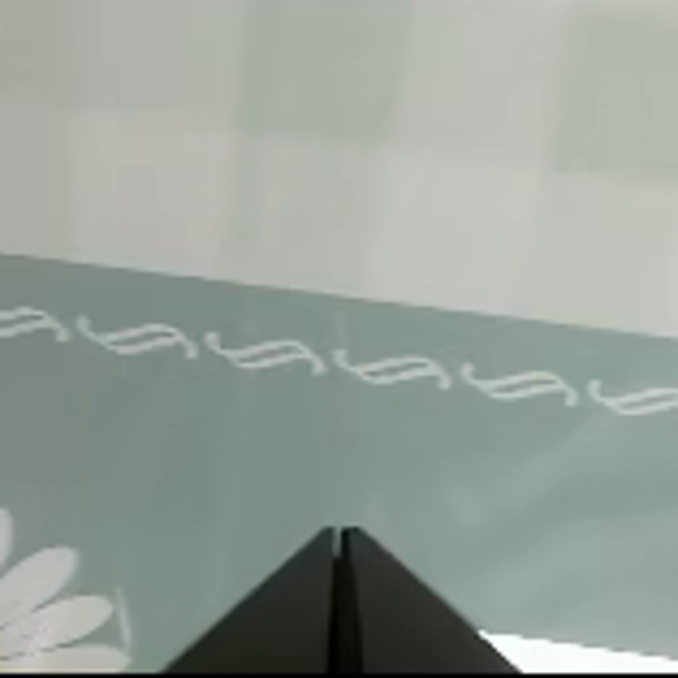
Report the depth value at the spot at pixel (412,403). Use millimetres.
Around 294 millimetres.

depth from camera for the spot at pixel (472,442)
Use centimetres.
Around 29.7 centimetres.

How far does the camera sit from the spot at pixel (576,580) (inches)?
Around 12.3 inches.

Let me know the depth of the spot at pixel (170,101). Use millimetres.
Around 268 millimetres.

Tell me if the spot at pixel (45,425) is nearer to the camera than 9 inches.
No.

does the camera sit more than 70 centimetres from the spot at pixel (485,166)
No.

